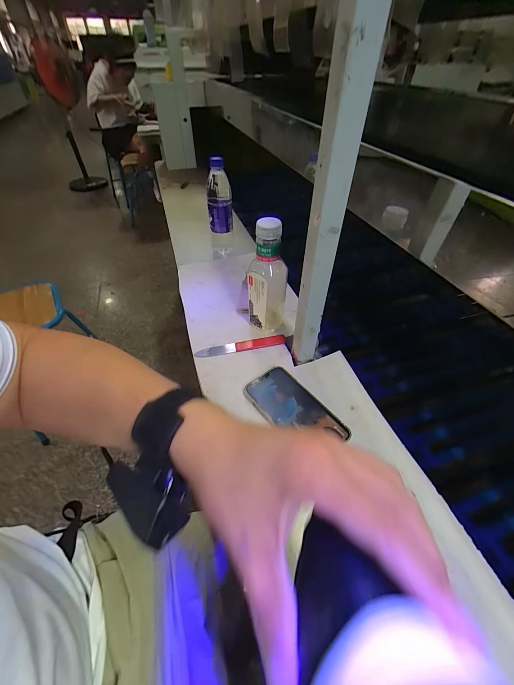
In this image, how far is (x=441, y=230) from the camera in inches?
15.51

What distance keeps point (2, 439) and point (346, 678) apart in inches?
58.13

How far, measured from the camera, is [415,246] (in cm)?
40.9

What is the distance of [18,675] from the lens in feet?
0.73

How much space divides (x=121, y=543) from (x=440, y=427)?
0.54 m

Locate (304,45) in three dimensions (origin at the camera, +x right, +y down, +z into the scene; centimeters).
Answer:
(10.2, -63.0, 60.9)

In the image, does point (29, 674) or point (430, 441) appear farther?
point (430, 441)

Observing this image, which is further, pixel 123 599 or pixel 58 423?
pixel 123 599

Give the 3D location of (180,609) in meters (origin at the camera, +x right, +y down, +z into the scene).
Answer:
(-0.098, 0.345, 0.371)

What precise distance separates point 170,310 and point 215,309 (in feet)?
3.89

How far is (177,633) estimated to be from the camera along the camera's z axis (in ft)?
1.16

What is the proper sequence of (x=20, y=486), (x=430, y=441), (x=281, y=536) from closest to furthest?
(x=281, y=536) < (x=430, y=441) < (x=20, y=486)

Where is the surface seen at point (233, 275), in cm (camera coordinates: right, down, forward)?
(-5.8, -16.6, 70.7)

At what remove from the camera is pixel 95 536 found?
16.02 inches

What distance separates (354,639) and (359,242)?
953 millimetres

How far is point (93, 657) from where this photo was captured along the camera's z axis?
0.30m

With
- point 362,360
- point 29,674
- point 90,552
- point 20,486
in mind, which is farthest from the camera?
point 20,486

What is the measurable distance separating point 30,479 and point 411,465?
4.205 ft

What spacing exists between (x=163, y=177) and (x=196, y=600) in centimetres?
143.4

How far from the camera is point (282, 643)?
0.13m

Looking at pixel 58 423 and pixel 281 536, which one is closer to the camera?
pixel 281 536

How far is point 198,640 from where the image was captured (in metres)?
0.36

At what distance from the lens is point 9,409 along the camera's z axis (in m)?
0.26
